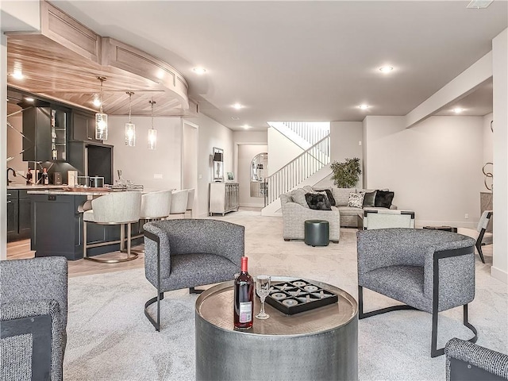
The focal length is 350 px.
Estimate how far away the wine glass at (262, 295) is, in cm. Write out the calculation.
Opposite edges: (263, 275), (263, 319)
Physical span ≈ 22.6 cm
Span in the image = 319 - 275 = 44 px
Distance = focal length * physical span / span in the image = 350 * 22.6 / 44 = 179.8 cm
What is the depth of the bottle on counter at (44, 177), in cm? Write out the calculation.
Opposite edges: (45, 167), (45, 184)
Physical span ≈ 34.3 cm
Span in the image = 184 - 167 = 17 px
Distance = focal length * physical span / span in the image = 350 * 34.3 / 17 = 706.2 cm
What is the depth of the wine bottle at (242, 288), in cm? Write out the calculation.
Opposite edges: (245, 256), (243, 330)
Physical span ≈ 33.8 cm
Span in the image = sqrt((245 - 243)^2 + (330 - 256)^2) = 74 px
Distance = focal length * physical span / span in the image = 350 * 33.8 / 74 = 159.9 cm
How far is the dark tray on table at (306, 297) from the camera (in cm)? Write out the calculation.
Opposite edges: (266, 303), (332, 292)
Physical span ≈ 36.1 cm
Span in the image = sqrt((332 - 266)^2 + (303 - 292)^2) = 67 px
Distance = focal length * physical span / span in the image = 350 * 36.1 / 67 = 188.6 cm
